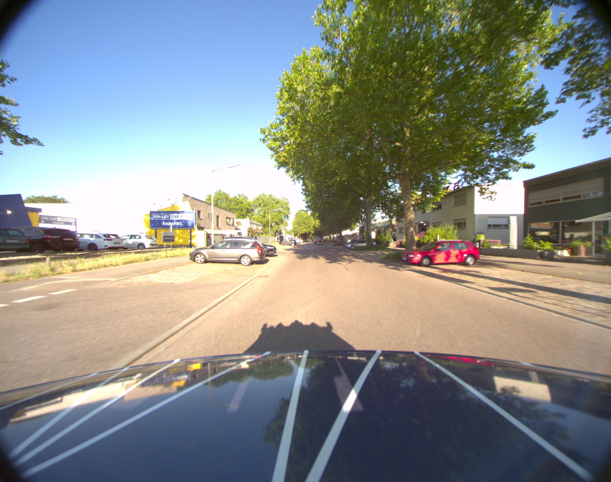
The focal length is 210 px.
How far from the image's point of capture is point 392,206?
27169mm

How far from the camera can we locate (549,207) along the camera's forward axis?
1751 centimetres

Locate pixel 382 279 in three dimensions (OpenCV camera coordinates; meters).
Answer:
(3.06, 1.46, 8.62)

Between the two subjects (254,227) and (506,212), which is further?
(254,227)

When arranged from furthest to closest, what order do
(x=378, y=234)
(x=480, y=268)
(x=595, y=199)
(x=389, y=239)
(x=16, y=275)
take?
(x=378, y=234) → (x=389, y=239) → (x=595, y=199) → (x=480, y=268) → (x=16, y=275)

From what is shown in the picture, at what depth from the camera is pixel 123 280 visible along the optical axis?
26.3 feet

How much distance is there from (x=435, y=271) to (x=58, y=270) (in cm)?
1641

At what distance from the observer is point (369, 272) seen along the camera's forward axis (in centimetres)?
1027

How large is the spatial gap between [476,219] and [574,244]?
13004 millimetres

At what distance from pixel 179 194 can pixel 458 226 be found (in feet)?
130

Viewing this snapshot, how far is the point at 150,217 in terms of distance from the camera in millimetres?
27618

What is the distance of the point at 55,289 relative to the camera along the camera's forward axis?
21.9ft

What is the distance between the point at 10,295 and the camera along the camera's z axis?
19.7ft

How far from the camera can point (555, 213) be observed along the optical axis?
17.1m

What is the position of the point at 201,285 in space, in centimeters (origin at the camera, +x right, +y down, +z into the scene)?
(-394, 157, 802)

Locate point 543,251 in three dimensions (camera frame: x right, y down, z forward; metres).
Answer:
(14.95, 0.51, 13.53)

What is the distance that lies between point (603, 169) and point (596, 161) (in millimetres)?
675

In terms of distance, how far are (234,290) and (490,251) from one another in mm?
20135

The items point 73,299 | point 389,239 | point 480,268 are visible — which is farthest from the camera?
point 389,239

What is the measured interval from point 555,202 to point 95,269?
30.6 metres

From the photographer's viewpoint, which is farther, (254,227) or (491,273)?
(254,227)

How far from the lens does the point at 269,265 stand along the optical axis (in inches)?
541

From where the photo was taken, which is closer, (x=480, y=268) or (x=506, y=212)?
(x=480, y=268)
